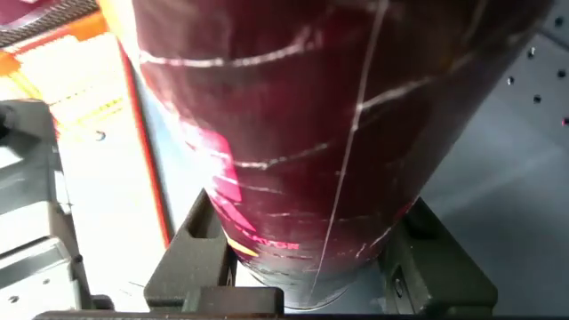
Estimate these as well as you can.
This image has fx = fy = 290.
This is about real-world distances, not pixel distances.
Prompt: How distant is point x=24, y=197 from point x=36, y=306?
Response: 0.135 m

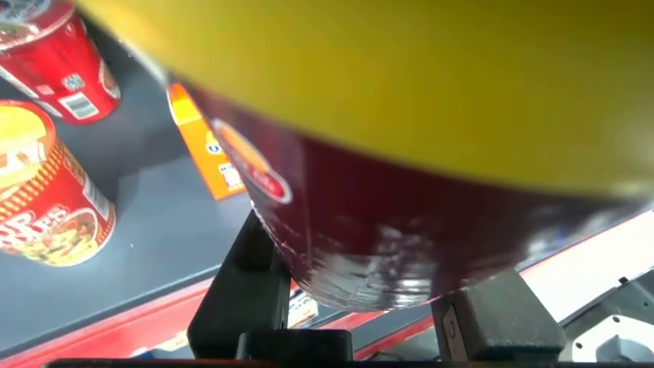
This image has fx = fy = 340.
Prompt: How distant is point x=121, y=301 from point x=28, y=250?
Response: 0.069 m

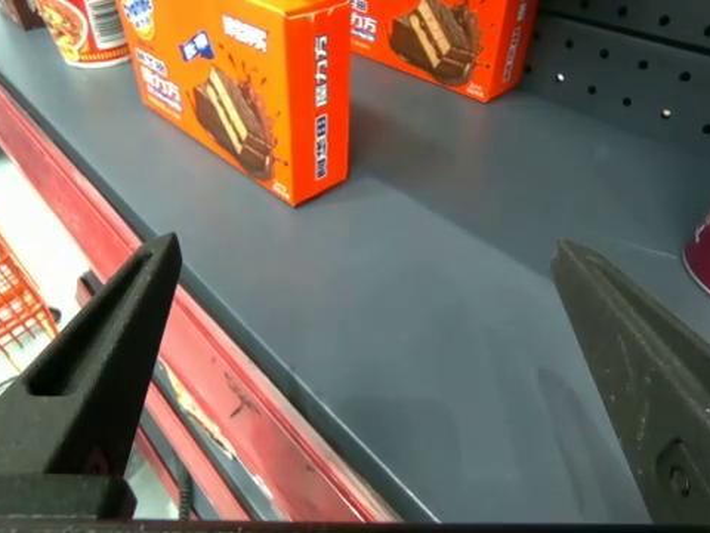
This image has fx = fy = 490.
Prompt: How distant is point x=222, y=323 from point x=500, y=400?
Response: 0.128 m

